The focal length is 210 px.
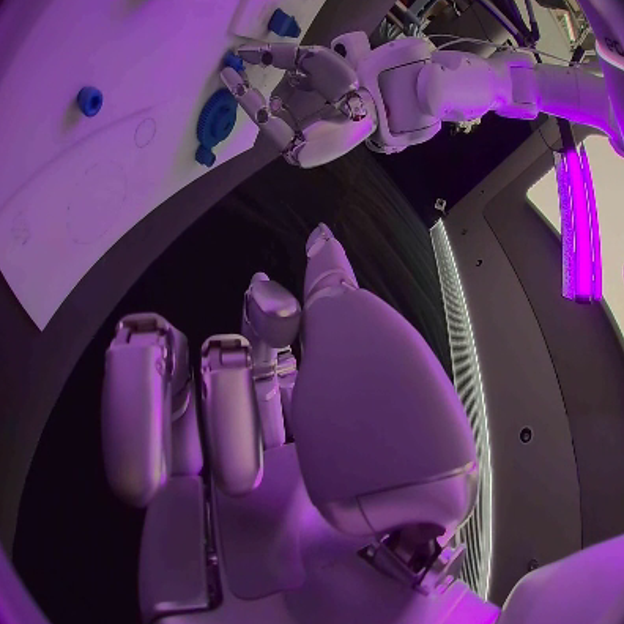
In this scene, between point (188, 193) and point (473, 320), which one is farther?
point (473, 320)

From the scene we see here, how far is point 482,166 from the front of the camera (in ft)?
7.59

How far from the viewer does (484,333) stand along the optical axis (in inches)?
63.85

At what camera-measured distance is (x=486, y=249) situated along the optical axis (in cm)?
194.3

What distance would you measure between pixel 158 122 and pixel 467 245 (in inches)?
118.08

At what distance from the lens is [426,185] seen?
2.57 m

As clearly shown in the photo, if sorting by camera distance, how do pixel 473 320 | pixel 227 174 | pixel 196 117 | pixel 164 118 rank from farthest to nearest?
pixel 473 320
pixel 227 174
pixel 196 117
pixel 164 118

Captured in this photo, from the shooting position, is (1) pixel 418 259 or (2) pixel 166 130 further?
(1) pixel 418 259

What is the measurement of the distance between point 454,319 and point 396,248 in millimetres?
1008

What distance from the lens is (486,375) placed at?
4.781 feet

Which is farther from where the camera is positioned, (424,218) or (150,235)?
(424,218)

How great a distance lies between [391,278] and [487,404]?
122.1cm

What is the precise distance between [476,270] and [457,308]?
1.447ft

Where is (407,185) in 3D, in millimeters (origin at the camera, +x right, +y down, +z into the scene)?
(1324, -1431, 2592)

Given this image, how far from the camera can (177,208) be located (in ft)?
0.91

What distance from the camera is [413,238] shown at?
7.103 feet

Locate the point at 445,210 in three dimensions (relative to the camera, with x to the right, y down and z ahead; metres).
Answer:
(2.050, -1.272, 2.753)

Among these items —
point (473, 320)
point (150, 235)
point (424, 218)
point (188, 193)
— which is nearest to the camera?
point (150, 235)

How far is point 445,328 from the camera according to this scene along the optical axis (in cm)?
202.9

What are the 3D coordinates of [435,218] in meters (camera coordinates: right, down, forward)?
(1.911, -1.176, 2.838)

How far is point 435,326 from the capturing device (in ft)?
5.99

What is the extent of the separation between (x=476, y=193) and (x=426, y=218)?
0.87 m

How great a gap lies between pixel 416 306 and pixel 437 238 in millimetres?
1674
